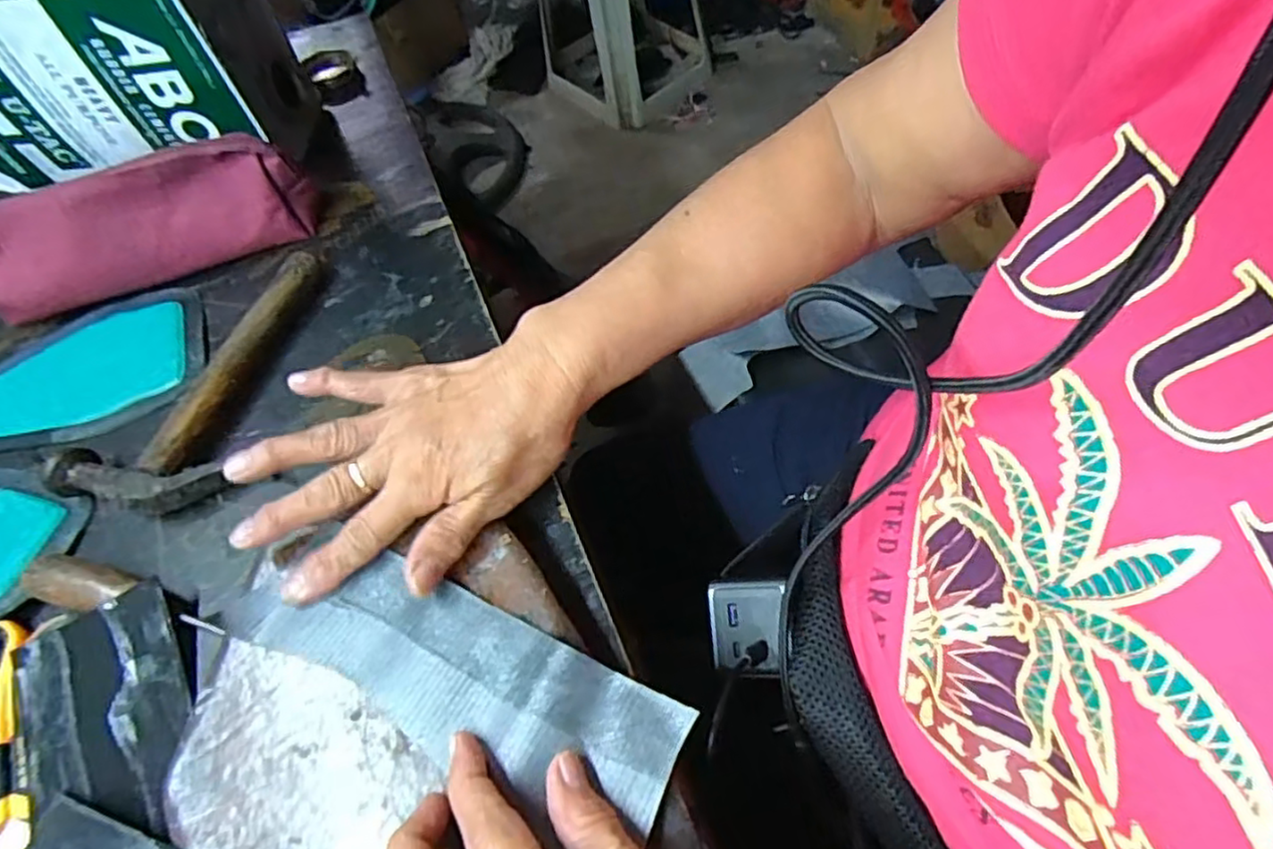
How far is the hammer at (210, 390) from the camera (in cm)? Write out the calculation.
Opposite edges: (58, 490), (329, 265)
Real size parallel to the image plane ≈ 21.7 cm
Size in the image = √((329 − 58)² + (490 − 265)²) = 352 px
Focal length ≈ 670 px
Distance from the camera = focal length × real size ÷ size in the image = 670 × 21.7 ÷ 352 = 41.3 cm
